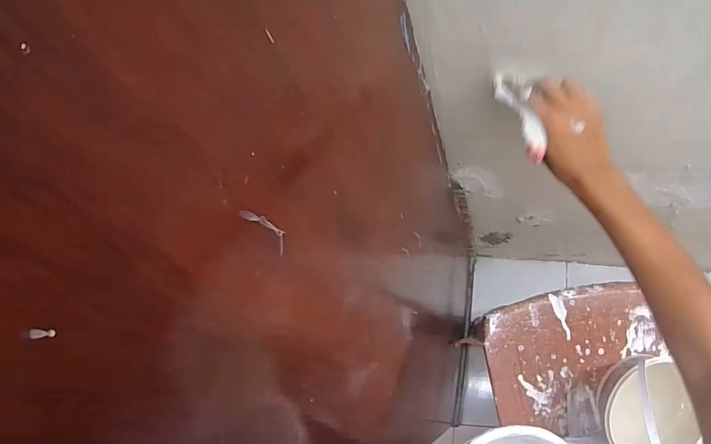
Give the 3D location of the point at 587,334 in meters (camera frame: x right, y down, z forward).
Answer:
(0.436, 0.216, 0.717)

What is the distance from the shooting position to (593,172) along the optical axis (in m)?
0.39

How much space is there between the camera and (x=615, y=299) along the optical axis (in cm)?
70.9

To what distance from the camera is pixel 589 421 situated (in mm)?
659

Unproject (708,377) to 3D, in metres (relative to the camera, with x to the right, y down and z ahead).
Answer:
(0.283, 0.128, 0.248)

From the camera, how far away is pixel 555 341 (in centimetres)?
73.2

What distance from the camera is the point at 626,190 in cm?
37.3

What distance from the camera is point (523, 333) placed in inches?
29.30

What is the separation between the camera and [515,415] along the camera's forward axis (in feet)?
2.35

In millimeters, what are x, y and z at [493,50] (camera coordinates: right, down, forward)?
(151, -200, 449)

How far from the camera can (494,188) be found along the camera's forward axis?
0.81 metres

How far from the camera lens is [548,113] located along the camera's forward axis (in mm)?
415
